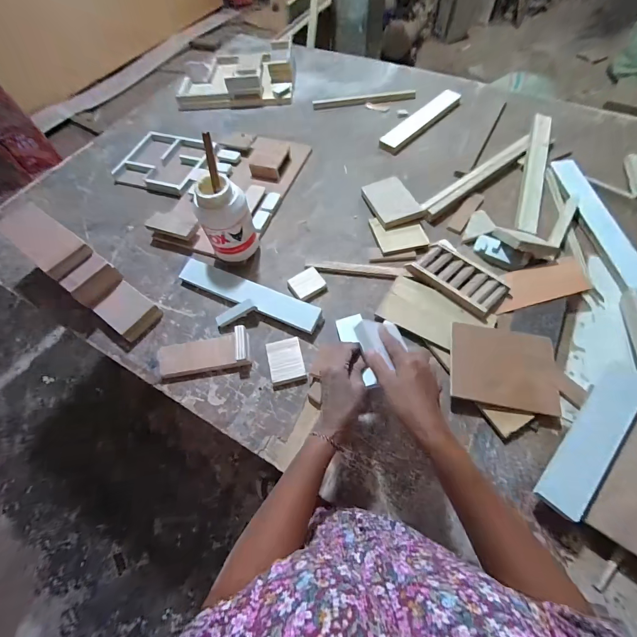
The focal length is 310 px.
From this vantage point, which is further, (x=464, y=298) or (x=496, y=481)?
(x=464, y=298)

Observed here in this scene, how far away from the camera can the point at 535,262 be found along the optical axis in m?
0.626

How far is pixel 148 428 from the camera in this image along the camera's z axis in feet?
4.725

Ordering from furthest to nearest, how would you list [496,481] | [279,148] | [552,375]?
[279,148] > [552,375] > [496,481]

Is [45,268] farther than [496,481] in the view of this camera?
Yes

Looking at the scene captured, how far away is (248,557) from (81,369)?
1754 millimetres

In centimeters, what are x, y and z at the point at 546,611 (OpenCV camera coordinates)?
(18.0, 23.2, 24.3)

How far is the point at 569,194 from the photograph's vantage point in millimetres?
705

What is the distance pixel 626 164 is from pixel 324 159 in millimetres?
774

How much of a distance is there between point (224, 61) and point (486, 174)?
1.010 metres

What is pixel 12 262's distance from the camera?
0.751 metres

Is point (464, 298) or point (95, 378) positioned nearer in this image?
point (464, 298)

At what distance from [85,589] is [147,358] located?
4.446 ft

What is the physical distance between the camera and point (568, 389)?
50.2 cm

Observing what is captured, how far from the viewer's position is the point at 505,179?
0.783m

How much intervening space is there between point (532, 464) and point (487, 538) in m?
0.236

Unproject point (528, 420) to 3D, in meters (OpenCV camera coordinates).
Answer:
(0.323, 0.158, 0.474)

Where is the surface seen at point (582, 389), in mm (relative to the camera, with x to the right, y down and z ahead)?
(431, 115, 501)

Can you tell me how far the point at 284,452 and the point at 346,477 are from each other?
10.5cm

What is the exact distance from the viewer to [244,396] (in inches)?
21.16

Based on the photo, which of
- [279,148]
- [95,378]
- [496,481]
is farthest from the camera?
[95,378]

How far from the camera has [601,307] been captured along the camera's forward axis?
1.950 ft

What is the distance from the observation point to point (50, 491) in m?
1.389
